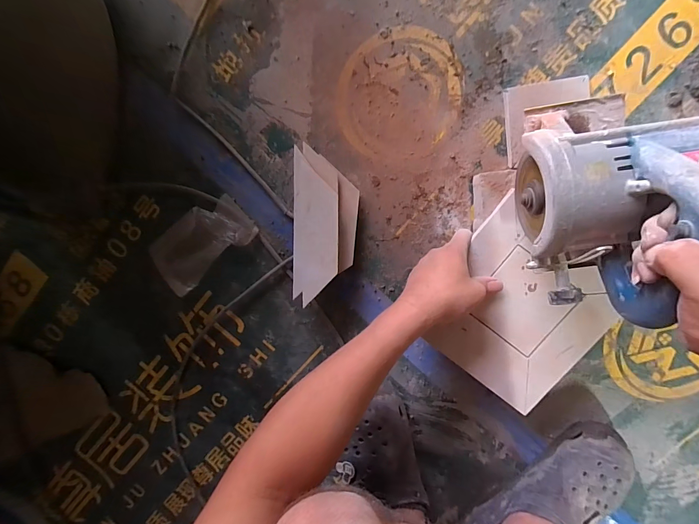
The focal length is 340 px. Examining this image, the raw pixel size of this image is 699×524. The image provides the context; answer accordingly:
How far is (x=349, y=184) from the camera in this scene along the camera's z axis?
1.492 ft

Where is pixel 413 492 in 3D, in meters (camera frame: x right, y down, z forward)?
(0.083, 0.299, 0.443)

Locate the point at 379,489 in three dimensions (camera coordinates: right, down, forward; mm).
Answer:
(40, 299, 449)

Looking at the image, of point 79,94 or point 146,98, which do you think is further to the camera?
point 146,98

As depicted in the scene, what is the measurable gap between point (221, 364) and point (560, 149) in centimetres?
50.3

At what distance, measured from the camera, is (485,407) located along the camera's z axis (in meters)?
0.50

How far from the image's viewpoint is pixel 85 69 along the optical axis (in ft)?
1.41

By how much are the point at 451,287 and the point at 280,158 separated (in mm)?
290

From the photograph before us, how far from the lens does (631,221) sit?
29.5 centimetres

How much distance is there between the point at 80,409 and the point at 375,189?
1.975 ft

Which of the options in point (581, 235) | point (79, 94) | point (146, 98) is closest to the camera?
point (581, 235)

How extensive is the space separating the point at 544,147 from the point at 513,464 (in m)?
0.45

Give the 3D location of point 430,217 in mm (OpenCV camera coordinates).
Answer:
(111, -61, 467)

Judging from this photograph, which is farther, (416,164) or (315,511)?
(416,164)

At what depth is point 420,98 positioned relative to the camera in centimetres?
44.7

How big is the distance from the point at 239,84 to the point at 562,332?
0.53 m

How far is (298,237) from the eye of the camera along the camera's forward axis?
442mm

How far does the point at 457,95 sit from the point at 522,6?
0.411 ft

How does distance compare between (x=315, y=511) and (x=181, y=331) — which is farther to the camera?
(x=181, y=331)

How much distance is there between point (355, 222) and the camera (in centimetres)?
45.8

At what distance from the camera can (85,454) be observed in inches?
21.26

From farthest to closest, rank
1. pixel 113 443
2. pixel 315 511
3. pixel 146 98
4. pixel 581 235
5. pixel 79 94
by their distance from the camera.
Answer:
pixel 113 443 > pixel 146 98 > pixel 79 94 > pixel 581 235 > pixel 315 511

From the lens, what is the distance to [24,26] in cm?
36.8
